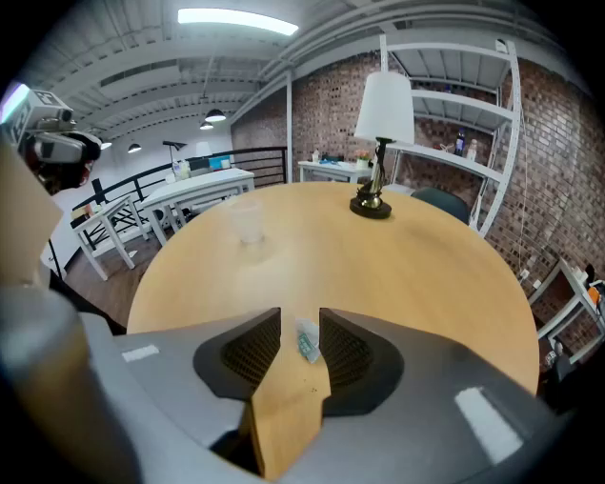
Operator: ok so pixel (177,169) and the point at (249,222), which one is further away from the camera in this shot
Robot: pixel (177,169)
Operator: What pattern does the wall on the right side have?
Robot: It has a brick pattern in reddish-brown tones.
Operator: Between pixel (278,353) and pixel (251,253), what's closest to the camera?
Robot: pixel (278,353)
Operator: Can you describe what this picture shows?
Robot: A gripper reaches over a round wooden table holding a white-shaded lamp and a clear cup, in a room with brick walls, white tables, and a metal shelving unit.
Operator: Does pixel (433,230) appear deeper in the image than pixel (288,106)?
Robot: nope
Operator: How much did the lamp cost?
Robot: I can't tell the lamp's price from the photo.
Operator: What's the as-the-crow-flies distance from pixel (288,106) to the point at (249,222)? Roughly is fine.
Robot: roughly 3322 millimeters
